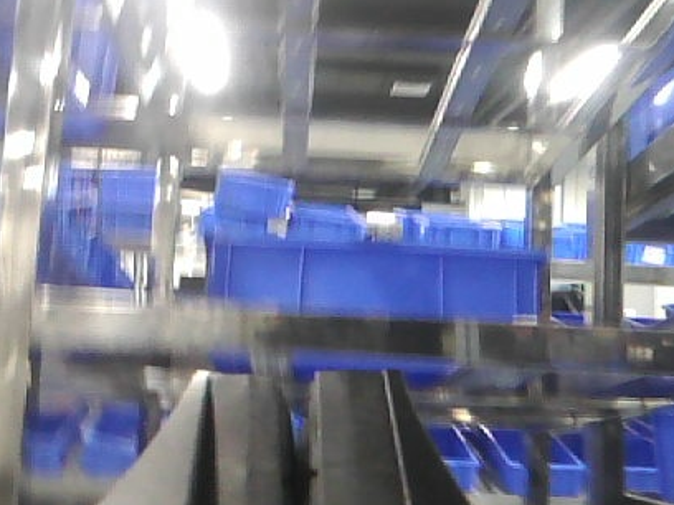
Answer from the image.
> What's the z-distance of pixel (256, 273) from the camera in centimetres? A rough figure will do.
around 117 cm
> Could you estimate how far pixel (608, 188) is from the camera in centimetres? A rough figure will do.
around 130 cm
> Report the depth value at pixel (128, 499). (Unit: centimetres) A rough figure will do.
around 8 cm
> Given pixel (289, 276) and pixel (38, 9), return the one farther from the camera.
pixel (289, 276)
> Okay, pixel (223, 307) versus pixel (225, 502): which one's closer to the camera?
pixel (225, 502)
